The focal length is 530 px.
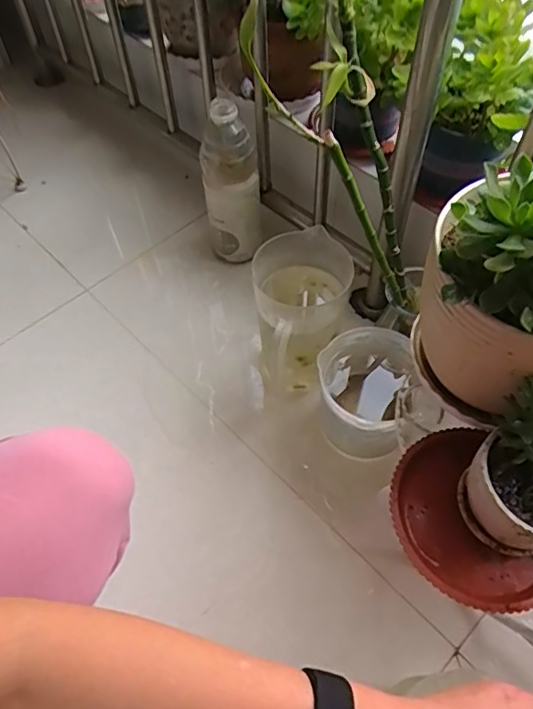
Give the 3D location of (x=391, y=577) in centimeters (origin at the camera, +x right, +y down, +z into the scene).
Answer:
(16.0, 28.5, 68.3)

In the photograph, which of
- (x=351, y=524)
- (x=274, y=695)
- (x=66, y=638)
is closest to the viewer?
(x=66, y=638)

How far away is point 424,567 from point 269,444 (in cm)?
34.2

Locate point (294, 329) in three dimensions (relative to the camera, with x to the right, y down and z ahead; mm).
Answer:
(36, -32, 685)

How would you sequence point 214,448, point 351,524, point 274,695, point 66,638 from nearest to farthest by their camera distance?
1. point 66,638
2. point 274,695
3. point 351,524
4. point 214,448

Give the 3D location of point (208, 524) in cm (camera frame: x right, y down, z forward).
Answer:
(-7.9, 23.3, 73.3)

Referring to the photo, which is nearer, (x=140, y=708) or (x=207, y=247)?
(x=140, y=708)

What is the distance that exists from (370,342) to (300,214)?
13.43 inches

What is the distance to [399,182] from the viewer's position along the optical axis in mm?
700

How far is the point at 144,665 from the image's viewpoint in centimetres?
26.1

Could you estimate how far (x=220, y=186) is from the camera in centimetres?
87.5

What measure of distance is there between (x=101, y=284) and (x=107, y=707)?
806mm

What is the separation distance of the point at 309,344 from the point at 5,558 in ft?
1.475

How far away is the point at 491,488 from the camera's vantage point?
17.48 inches

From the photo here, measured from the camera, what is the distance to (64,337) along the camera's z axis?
0.909m

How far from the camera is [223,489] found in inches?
29.75

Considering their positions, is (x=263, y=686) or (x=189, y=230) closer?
(x=263, y=686)

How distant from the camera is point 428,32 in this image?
0.546 m

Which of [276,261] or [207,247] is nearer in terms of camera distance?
[276,261]

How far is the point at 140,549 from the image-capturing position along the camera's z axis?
2.358ft

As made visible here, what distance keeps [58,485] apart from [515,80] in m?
0.635

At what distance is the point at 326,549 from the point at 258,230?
54.7 cm

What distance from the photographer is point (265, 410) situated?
82.8cm
